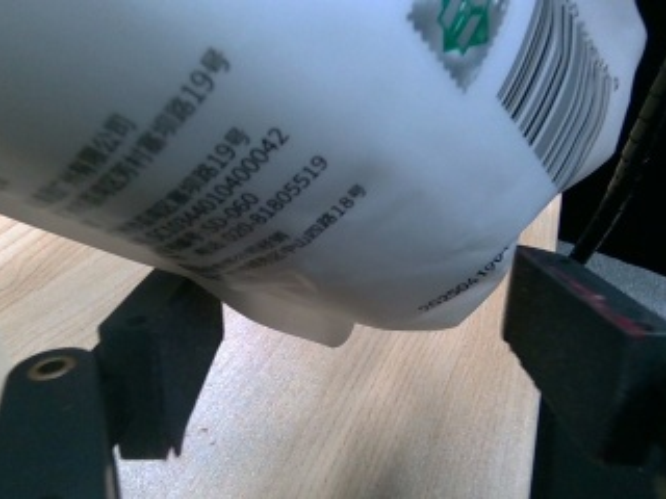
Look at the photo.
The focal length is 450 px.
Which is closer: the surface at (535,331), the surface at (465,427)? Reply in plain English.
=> Should be the surface at (535,331).
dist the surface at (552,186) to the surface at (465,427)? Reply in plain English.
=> ~100 mm
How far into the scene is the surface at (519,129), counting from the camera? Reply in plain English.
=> 67 mm from the camera.
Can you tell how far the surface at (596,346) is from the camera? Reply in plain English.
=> Approximately 73 mm.
